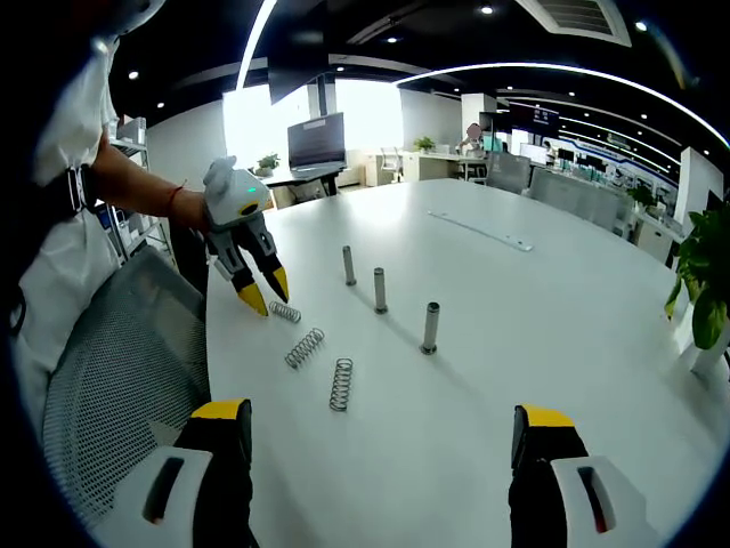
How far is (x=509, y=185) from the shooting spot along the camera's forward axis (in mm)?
2043

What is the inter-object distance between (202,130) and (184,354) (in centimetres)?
432.1

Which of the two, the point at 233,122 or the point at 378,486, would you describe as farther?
the point at 233,122

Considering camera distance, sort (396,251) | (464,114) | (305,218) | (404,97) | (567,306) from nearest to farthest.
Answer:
(567,306)
(396,251)
(305,218)
(404,97)
(464,114)

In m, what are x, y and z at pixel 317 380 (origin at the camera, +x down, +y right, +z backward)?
(0.087, -0.057, -0.221)

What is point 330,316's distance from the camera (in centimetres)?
30.1

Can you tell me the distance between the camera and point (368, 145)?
427.1cm

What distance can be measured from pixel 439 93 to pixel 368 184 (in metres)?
3.210

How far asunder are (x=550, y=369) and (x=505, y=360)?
0.183 ft

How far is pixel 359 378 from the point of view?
22.3cm

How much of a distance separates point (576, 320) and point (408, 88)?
5.927 meters

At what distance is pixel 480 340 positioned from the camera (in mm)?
250

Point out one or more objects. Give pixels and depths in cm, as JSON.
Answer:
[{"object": "springs", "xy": [340, 385], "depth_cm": 21.4}]

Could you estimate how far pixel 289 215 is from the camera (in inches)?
28.42

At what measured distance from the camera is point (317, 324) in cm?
29.0

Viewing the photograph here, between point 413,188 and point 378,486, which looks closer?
point 378,486

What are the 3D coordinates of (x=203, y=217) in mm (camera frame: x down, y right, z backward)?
(-92, -212, -234)

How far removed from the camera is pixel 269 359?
0.246 m
